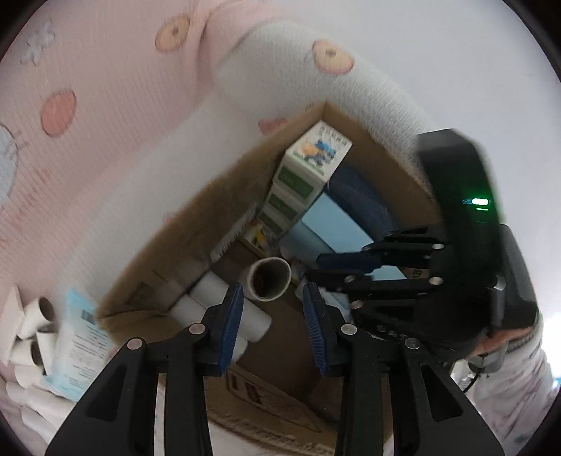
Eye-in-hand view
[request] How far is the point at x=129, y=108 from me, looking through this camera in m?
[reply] 0.24
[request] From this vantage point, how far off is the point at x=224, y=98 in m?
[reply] 0.30
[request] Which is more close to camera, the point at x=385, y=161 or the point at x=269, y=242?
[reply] point at x=385, y=161
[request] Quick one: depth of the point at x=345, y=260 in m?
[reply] 0.17
